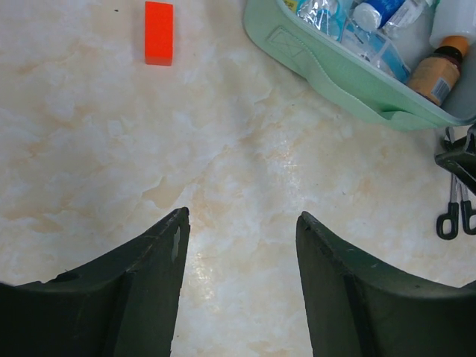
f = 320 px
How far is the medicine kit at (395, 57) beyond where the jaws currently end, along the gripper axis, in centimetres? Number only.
25

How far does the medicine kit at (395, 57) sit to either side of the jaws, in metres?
right 0.17

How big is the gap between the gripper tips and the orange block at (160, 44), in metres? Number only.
0.22

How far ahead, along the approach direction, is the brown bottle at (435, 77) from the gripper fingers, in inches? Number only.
9

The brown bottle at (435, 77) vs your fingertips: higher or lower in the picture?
higher

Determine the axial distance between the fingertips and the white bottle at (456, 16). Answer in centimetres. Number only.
28

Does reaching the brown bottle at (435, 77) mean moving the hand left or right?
right

